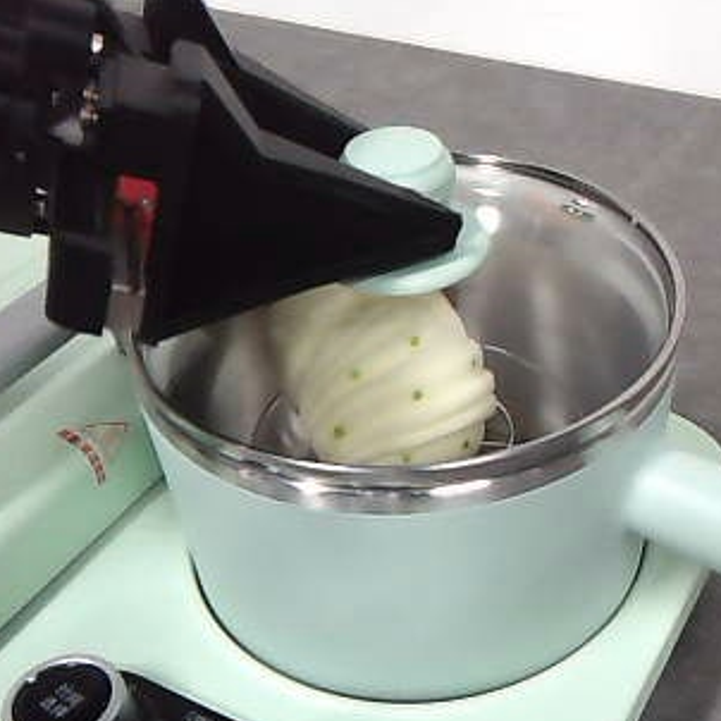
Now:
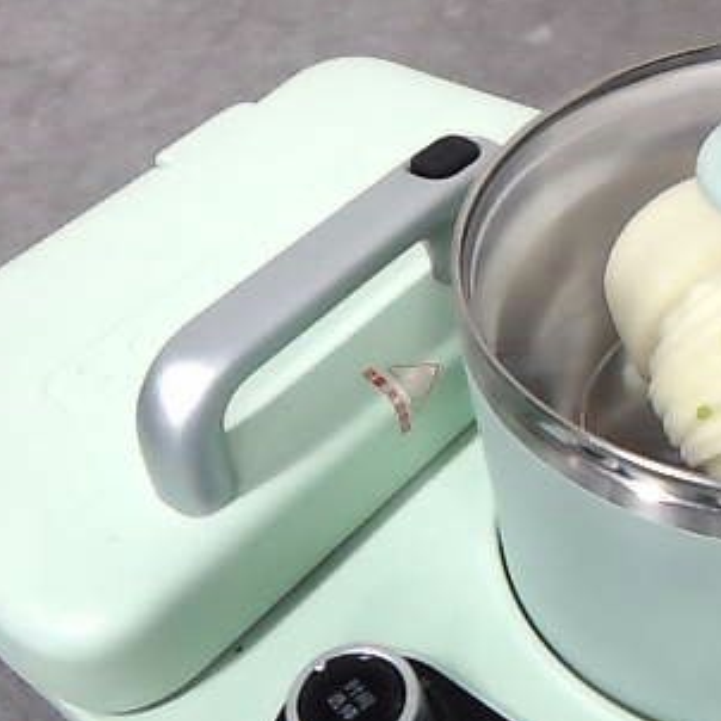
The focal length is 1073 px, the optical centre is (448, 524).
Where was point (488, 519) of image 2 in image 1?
[182, 549]
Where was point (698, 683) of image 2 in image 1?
[353, 646]
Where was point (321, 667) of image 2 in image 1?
[32, 678]
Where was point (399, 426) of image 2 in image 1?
[95, 476]
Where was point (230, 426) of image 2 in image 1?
out of view
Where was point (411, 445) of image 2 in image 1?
[108, 493]
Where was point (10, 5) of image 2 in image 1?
out of view
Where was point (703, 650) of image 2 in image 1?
[350, 613]
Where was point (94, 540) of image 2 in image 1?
out of view
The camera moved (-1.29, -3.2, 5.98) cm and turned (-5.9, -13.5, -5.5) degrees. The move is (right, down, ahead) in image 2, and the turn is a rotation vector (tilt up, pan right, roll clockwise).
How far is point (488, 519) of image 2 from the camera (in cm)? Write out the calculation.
In image 1: (182, 549)
Lens distortion: small
Without the rotation = (182, 549) rotated by (5.9, 13.5, 5.5) degrees = (444, 426)
Parallax in y = 426 − 519 = -93 px
Pixels from centre = 426 − 524 = -98 px
Depth = (focal length × move down − pixels from centre × move ahead) ÷ parallax = (1073 × (-3.2) − (-98) × 5.98) ÷ (-93) = (-3433.6 − (-586.04)) ÷ (-93) = -2847.56 ÷ (-93) = 30.6 cm
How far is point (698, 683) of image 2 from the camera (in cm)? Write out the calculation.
In image 1: (353, 646)
Lens distortion: small
Without the rotation = (353, 646) rotated by (5.9, 13.5, 5.5) degrees = (601, 538)
Parallax in y = 538 − 683 = -145 px
Pixels from centre = 538 − 524 = 14 px
Depth = (focal length × move down − pixels from centre × move ahead) ÷ parallax = (1073 × (-3.2) − 14 × 5.98) ÷ (-145) = (-3433.6 − 83.72) ÷ (-145) = -3517.32 ÷ (-145) = 24.3 cm
